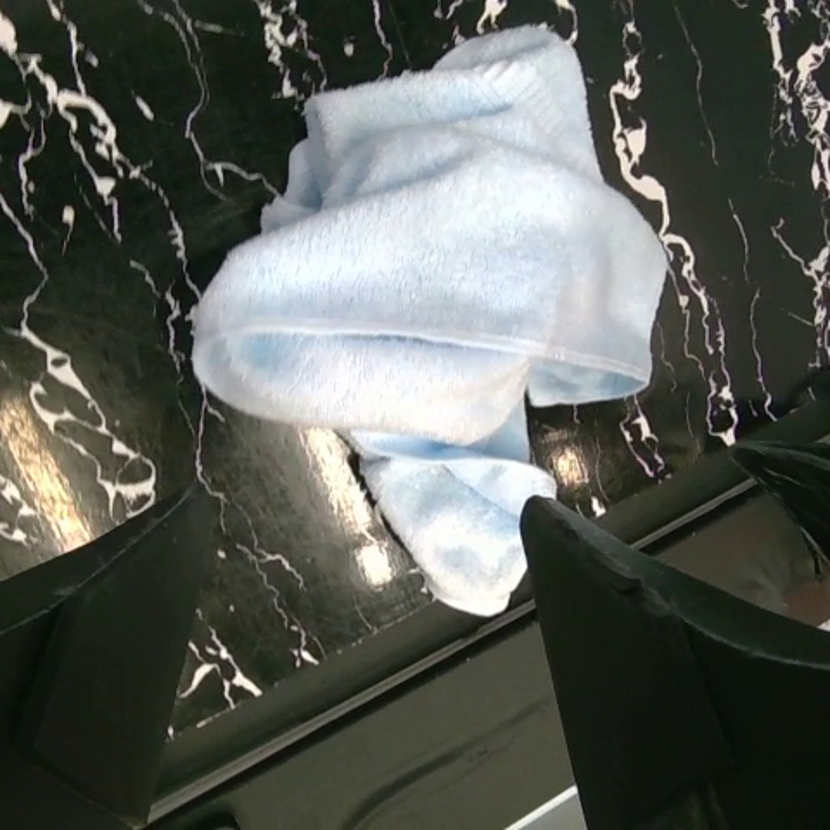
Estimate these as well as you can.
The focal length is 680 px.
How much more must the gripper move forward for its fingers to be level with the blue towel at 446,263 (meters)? Estimated 0.153 meters.
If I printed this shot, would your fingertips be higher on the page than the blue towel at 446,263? No.
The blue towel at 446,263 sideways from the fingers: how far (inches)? 1.2 inches to the right.
